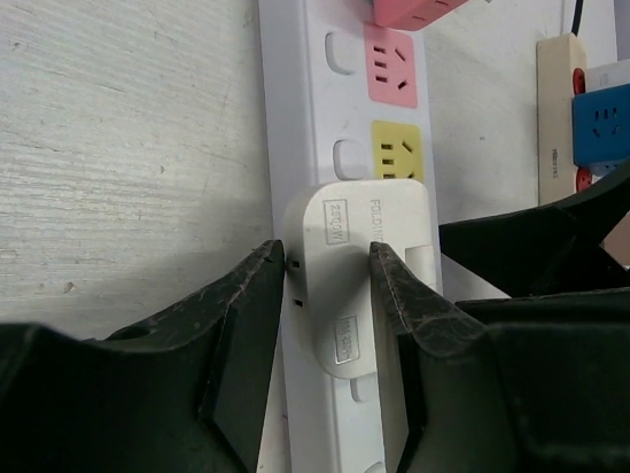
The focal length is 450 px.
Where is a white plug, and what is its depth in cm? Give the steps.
Position in the image: (333, 221)
Endpoints: (354, 181), (368, 373)
Size in the image = sqrt((368 - 354)^2 + (373 - 181)^2) = 193 px
Physical size: about 6.5 cm
Distance = focal length * physical size / size in the image = 450 * 6.5 / 193 = 15.2 cm
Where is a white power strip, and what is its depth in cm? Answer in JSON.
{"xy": [331, 134], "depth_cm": 16.7}
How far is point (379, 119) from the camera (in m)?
0.186
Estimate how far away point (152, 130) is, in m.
0.151
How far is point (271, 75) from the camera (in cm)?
17.6
